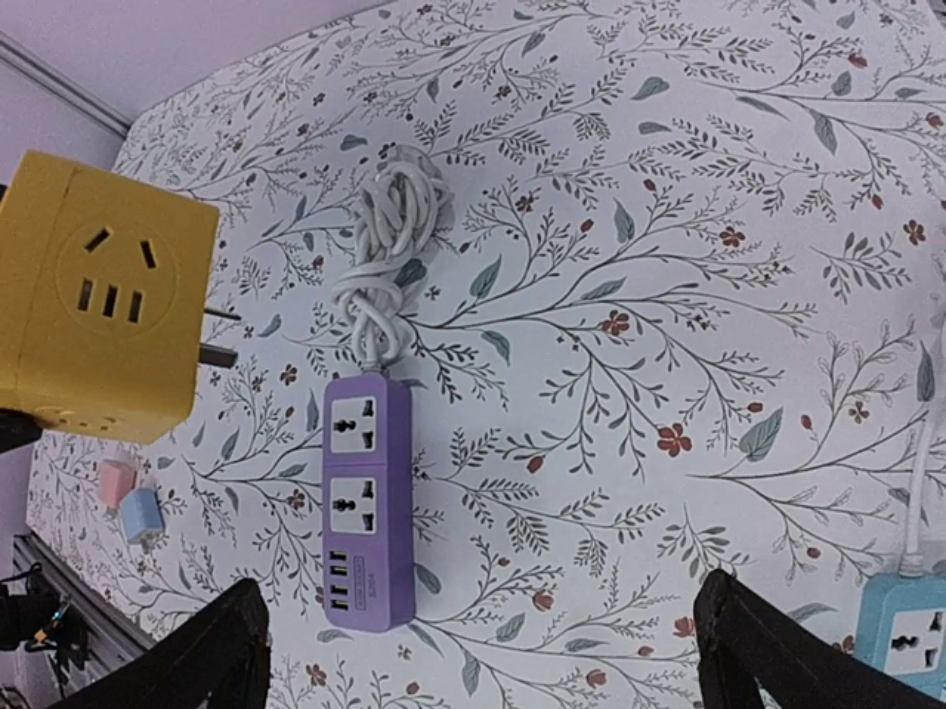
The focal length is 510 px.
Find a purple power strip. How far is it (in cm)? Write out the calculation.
Location: (365, 443)
Opposite edges: (324, 503), (412, 502)
Size in the image = sqrt((412 - 324)**2 + (503 - 502)**2) = 88 px
Actual size ~ 5.5 cm
Depth = focal length * actual size / size in the image = 510 * 5.5 / 88 = 31.9 cm
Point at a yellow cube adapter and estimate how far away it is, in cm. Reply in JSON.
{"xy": [107, 251], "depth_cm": 9.4}
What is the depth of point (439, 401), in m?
0.318
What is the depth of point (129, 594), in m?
0.395
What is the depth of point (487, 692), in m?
0.256
